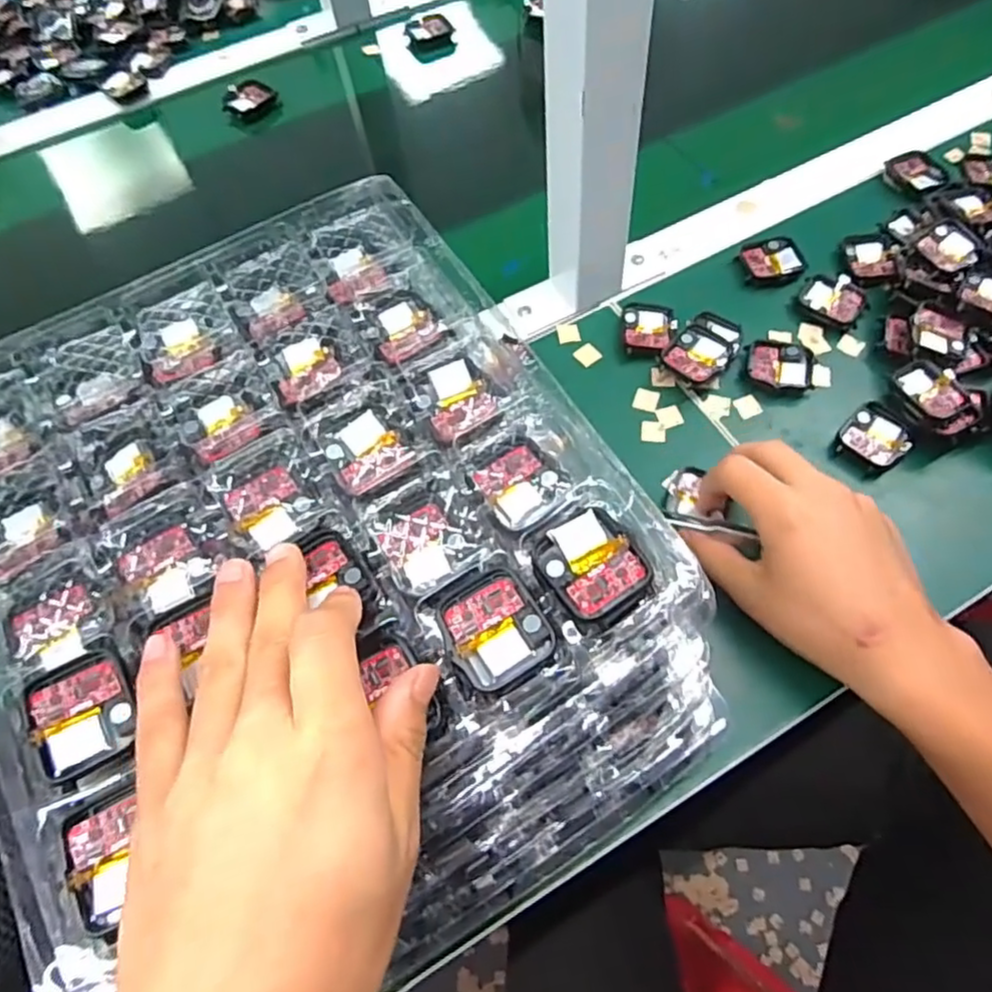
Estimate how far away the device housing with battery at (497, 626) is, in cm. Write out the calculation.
Edge pixels: (469, 587), (524, 677)
True size ≈ 4.1 cm
Size in the image = √((524 - 469)² + (677 - 587)²) = 105 px
Focal length ≈ 650 px
Distance = focal length · true size / size in the image = 650 · 4.1 / 105 = 25.4 cm
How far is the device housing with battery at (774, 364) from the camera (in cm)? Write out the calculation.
Edge pixels: (743, 368), (813, 368)
True size ≈ 4.7 cm
Size in the image = 813 - 743 = 70 px
Distance = focal length · true size / size in the image = 650 · 4.7 / 70 = 43.6 cm
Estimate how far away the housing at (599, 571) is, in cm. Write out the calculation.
Edge pixels: (559, 522), (624, 608)
True size ≈ 4.3 cm
Size in the image = √((624 - 559)² + (608 - 522)²) = 108 px
Distance = focal length · true size / size in the image = 650 · 4.3 / 108 = 25.9 cm
